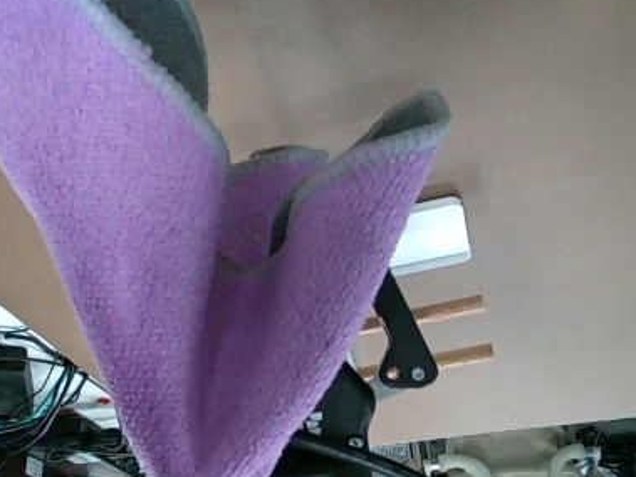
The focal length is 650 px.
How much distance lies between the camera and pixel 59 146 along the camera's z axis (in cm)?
14.9

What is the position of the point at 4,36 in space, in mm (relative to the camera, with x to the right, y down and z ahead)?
(-71, -46, 143)

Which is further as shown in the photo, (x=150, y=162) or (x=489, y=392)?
(x=489, y=392)

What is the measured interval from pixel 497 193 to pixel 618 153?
0.095 m

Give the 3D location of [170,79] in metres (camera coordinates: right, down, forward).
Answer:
(-0.034, -0.037, 0.151)

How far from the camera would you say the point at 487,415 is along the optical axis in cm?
108.2

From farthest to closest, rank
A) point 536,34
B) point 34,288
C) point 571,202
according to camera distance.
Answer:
1. point 34,288
2. point 571,202
3. point 536,34

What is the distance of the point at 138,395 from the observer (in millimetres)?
150

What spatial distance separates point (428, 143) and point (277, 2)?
28.9 cm

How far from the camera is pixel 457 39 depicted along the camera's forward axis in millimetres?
444

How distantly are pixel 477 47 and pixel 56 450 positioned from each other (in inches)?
34.46

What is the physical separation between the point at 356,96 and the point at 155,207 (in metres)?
0.345

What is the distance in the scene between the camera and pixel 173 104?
0.150 m

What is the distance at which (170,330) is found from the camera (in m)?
0.153

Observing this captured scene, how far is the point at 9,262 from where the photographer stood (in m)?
0.621

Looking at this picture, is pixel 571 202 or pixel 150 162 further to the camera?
pixel 571 202

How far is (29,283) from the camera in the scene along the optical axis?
657 mm

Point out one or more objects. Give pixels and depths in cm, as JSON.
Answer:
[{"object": "towel", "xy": [187, 281], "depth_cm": 15.6}]
